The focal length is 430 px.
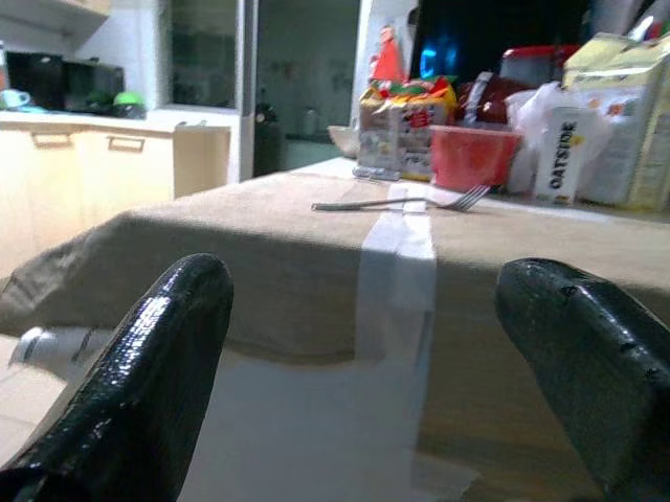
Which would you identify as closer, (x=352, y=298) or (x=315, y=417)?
(x=352, y=298)

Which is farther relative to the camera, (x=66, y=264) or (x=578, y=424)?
(x=66, y=264)

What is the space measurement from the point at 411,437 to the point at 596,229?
24.0cm

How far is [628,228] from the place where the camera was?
15.07 inches

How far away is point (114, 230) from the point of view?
28.9 centimetres

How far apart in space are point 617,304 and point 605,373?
0.012m

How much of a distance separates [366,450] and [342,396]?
1.83 inches

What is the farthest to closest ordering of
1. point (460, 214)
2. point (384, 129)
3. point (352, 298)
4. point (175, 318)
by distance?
point (384, 129) > point (460, 214) > point (352, 298) > point (175, 318)

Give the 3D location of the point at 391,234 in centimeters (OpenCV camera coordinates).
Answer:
(3.9, -0.9, 28.9)

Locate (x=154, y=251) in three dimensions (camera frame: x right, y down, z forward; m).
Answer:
(-0.122, 0.003, 0.286)

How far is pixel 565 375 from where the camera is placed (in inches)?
3.03

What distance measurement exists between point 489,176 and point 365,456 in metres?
0.369

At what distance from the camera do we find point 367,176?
1.988 ft

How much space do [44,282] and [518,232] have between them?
358 mm

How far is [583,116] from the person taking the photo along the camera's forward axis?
18.11 inches

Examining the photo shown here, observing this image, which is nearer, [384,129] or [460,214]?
[460,214]

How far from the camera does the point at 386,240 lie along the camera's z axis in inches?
10.84

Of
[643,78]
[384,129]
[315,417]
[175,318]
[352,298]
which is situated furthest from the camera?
[384,129]

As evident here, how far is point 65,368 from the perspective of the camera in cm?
29.4

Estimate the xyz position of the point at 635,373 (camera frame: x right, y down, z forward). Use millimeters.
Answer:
(43, 18, 60)

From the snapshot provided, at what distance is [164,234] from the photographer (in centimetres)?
28.3

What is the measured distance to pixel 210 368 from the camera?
0.086 metres

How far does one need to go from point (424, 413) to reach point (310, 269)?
0.125 m
